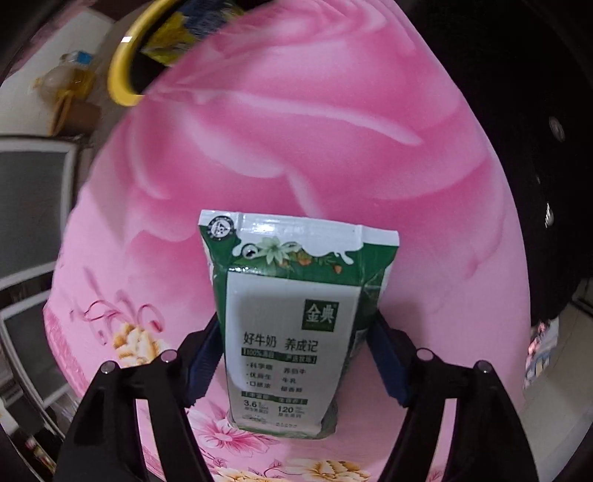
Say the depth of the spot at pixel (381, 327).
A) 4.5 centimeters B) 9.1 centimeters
B)
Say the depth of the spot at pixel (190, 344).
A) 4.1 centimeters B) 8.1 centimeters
B)
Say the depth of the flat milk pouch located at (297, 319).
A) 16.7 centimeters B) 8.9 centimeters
B)
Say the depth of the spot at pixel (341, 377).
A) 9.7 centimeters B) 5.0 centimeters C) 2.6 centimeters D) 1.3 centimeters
A)
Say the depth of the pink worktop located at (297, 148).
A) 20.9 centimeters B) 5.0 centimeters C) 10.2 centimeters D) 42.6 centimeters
C)
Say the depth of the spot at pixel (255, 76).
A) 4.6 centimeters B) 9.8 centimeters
B)
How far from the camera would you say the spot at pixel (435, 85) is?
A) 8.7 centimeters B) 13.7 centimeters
A)
